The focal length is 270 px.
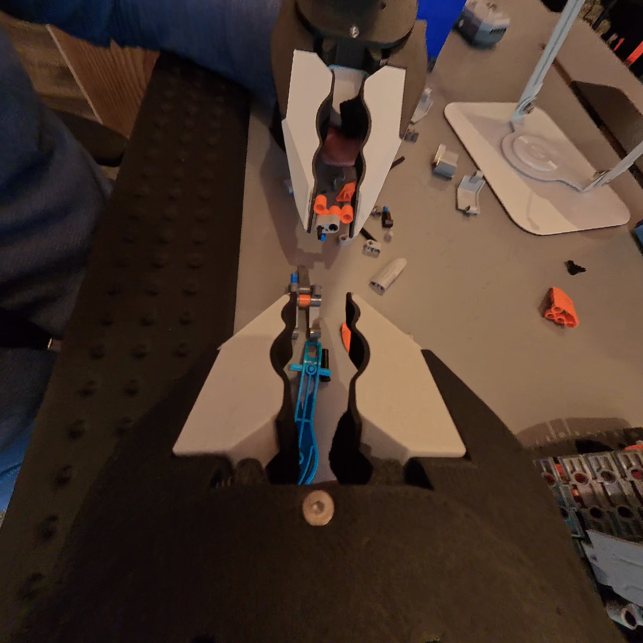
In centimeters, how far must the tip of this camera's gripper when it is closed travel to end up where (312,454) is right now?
9.9

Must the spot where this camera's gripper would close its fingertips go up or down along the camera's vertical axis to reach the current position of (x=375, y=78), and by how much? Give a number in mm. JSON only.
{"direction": "up", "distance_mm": 132}

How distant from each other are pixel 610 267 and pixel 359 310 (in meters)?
0.337

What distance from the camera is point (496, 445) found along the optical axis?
0.064 m

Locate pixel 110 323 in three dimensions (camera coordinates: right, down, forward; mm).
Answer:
(-132, 1, 169)

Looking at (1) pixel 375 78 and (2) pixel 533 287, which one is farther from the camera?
(2) pixel 533 287

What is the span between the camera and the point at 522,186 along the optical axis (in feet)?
1.024

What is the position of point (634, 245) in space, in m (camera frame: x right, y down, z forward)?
(0.351, -0.085, 0.302)

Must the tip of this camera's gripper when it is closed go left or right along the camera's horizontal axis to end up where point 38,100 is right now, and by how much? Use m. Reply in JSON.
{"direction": "left", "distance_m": 0.200}

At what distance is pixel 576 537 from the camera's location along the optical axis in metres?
0.142

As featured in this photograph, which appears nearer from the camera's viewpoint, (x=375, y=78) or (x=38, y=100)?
(x=375, y=78)

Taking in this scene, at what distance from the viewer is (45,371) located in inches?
7.63

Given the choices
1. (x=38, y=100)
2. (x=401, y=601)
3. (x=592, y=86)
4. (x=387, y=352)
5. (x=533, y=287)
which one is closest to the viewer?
(x=401, y=601)

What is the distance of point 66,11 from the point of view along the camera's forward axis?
24.3cm

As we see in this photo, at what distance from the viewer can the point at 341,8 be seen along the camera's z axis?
157mm

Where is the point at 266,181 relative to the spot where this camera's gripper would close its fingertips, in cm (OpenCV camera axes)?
(-5.4, -12.3, 11.1)

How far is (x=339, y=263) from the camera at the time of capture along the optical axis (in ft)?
0.780

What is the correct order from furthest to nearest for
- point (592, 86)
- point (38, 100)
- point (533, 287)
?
point (592, 86)
point (533, 287)
point (38, 100)

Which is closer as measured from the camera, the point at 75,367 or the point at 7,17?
the point at 75,367

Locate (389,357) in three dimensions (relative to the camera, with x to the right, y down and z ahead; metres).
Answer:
(0.023, 0.012, 0.090)

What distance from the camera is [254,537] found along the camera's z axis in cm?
4.6

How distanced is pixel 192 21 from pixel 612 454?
454 mm

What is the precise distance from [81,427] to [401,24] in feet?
0.959

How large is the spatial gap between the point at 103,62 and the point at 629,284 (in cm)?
92.1

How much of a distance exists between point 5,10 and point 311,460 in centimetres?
44.5

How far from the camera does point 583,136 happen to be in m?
0.383
